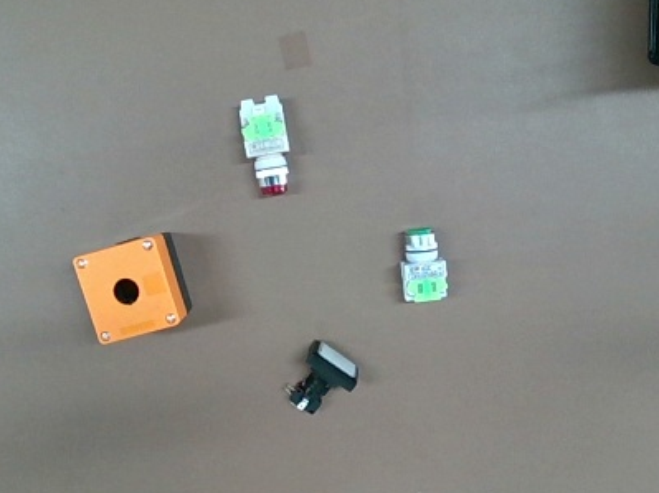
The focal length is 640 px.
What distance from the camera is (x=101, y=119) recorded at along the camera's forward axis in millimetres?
569

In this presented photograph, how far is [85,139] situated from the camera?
22.46 inches

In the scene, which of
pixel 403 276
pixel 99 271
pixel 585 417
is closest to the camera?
pixel 99 271

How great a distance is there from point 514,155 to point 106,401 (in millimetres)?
442

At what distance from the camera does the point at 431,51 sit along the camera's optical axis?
0.575 m

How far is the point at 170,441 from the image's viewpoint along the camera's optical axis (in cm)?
60.1

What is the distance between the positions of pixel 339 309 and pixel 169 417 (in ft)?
0.635

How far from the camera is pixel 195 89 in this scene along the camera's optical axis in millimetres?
570

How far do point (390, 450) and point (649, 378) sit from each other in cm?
25.7

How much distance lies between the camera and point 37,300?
583 mm

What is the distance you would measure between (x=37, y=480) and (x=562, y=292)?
535 millimetres

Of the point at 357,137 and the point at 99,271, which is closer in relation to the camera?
the point at 99,271

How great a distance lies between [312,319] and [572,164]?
27.4 cm

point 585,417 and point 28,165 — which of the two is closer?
point 28,165

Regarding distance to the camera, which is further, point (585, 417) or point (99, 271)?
point (585, 417)

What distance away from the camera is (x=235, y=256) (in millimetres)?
586

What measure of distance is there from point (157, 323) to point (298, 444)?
187 millimetres

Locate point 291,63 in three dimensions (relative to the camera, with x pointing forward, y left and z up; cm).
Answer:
(57.1, 3.4, 16.0)

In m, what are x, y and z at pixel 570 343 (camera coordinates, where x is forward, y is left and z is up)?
(0.605, -0.227, -0.092)

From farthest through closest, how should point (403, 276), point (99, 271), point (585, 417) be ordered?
point (585, 417), point (403, 276), point (99, 271)

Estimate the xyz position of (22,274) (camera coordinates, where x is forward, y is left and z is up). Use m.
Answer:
(0.580, 0.284, -0.026)

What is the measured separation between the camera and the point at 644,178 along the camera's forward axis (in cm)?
59.2

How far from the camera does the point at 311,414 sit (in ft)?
1.979
